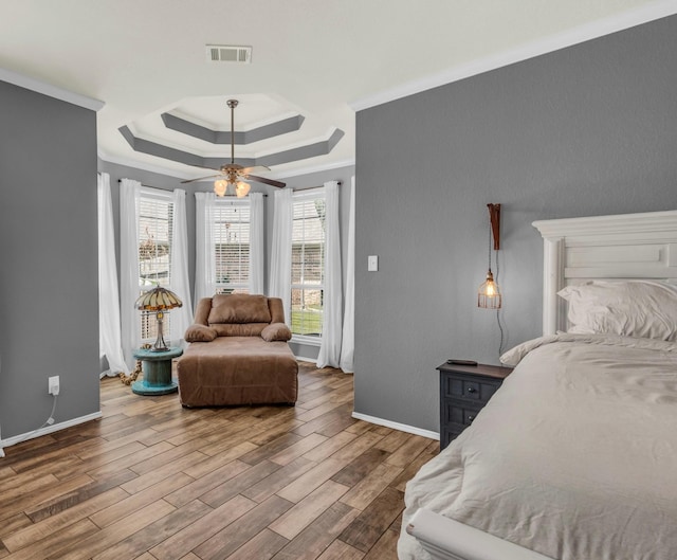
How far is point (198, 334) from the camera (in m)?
4.059
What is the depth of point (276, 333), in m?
4.117
